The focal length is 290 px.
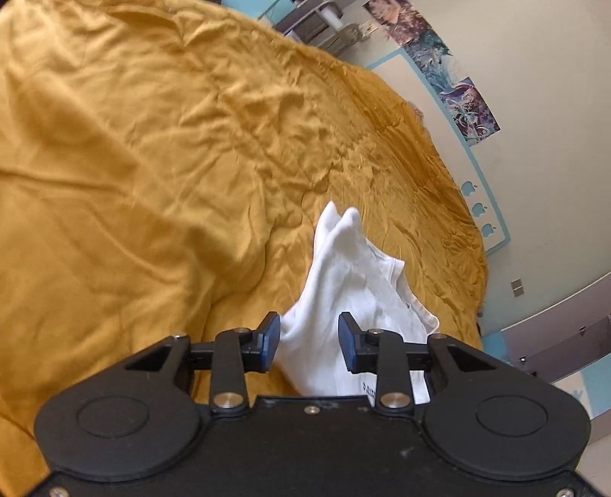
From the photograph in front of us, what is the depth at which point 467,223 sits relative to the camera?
1.587 meters

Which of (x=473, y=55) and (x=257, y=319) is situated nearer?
(x=257, y=319)

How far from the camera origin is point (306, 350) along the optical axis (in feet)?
0.653

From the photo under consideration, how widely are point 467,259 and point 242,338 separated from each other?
1.698 m

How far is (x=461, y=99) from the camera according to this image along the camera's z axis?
152.3cm

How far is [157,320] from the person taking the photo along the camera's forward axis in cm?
12.2

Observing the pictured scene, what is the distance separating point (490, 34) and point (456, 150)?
0.926m

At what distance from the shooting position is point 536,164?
148.1cm

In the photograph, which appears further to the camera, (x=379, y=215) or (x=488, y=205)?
(x=488, y=205)

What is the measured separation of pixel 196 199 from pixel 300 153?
228 mm

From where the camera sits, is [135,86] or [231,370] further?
[135,86]

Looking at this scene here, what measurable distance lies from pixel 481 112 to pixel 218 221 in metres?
1.976

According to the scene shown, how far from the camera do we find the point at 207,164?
23.8 centimetres

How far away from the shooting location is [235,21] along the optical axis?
395mm

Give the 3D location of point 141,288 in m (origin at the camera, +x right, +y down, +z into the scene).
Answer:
(-0.087, 0.020, 0.123)

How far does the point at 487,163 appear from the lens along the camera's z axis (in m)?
1.634

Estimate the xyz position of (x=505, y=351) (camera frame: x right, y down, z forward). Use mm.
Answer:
(1557, 843, 1820)

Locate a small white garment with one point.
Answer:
(344, 291)

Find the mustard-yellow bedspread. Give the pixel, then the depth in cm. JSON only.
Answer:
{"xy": [153, 172], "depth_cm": 15.7}
